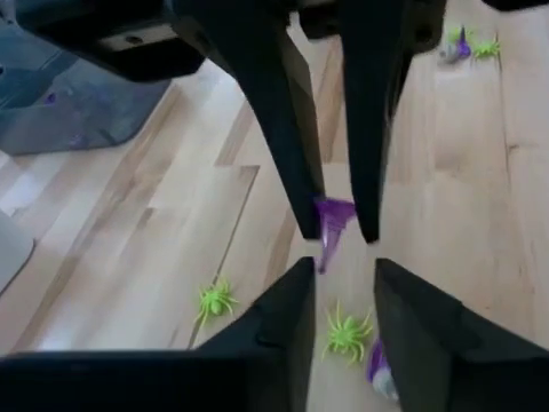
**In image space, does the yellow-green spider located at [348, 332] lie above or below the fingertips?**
below

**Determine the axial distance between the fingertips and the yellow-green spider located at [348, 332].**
6.3 cm

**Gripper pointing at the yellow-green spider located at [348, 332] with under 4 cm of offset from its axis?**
no

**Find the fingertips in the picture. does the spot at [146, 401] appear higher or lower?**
lower

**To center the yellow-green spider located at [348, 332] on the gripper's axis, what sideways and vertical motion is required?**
0.8 cm to the right; 7.0 cm down

